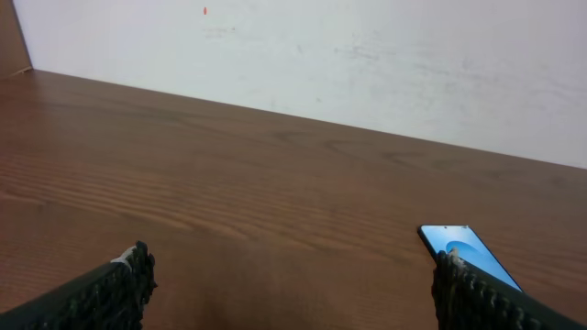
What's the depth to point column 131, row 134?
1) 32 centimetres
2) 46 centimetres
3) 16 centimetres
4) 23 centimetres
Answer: 2
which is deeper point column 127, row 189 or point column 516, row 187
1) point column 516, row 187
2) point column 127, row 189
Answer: 1
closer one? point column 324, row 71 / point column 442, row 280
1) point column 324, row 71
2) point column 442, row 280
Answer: 2
